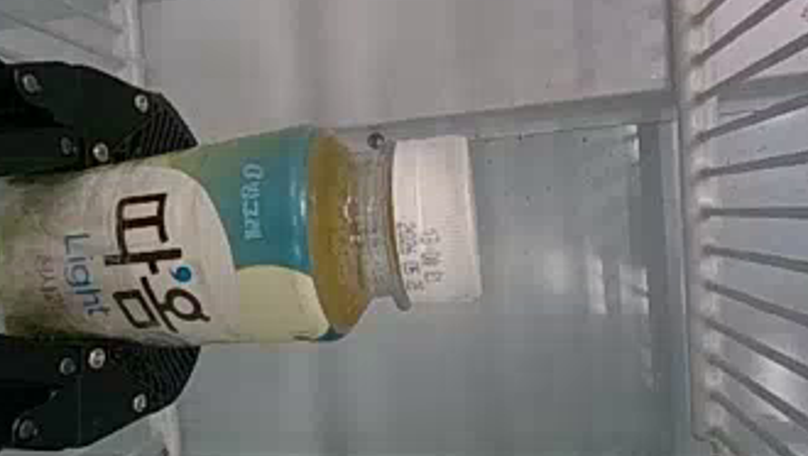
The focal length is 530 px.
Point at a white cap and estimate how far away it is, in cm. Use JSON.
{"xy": [437, 221], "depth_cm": 11.1}
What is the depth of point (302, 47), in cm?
28.2
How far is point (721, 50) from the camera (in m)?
0.235
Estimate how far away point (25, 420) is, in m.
0.112
